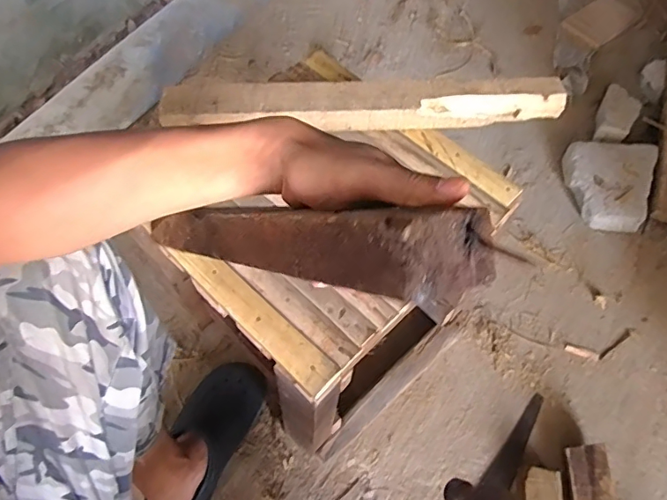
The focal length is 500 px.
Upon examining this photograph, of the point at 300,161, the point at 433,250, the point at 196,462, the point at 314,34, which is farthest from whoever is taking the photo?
the point at 314,34

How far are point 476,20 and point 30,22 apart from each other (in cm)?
114.2

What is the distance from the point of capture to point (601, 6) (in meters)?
1.44

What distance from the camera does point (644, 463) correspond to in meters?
0.85

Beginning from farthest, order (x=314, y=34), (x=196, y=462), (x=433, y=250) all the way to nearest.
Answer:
1. (x=314, y=34)
2. (x=196, y=462)
3. (x=433, y=250)

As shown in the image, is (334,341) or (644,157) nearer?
(334,341)

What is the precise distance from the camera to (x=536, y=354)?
3.066ft

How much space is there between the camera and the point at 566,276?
1011 millimetres

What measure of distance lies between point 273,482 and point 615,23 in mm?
1463

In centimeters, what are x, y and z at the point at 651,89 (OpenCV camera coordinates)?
(78.4, -39.6, 123.6)

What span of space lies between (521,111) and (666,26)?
1.06 meters

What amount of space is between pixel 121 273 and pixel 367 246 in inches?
16.44

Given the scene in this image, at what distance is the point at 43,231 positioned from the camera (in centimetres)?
31.5

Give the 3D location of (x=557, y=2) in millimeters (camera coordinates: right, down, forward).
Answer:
(650, -721, 1459)

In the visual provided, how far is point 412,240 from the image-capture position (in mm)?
213

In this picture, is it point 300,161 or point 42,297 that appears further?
point 42,297

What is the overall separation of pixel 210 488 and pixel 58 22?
1.13 m

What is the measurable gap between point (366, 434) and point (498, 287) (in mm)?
390

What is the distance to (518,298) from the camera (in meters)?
0.99

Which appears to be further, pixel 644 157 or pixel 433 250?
pixel 644 157

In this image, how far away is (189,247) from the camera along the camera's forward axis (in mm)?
441

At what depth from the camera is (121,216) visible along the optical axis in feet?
1.08

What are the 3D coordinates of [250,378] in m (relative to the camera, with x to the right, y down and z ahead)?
(-0.138, 0.214, 0.839)
